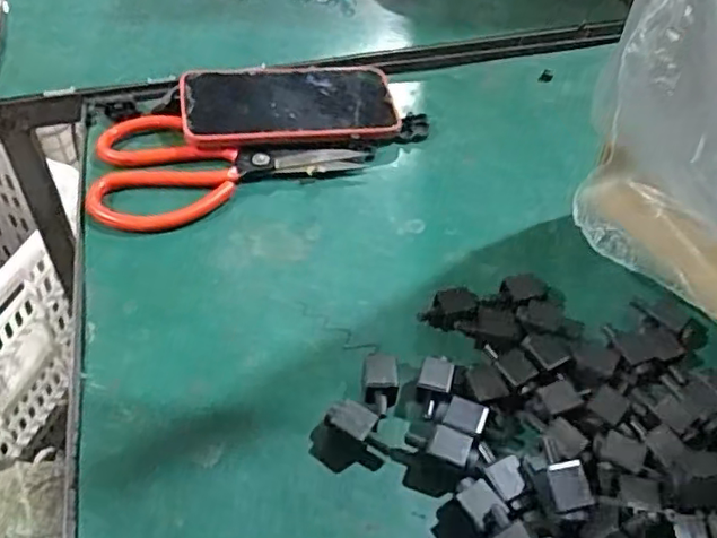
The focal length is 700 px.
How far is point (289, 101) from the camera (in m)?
0.529
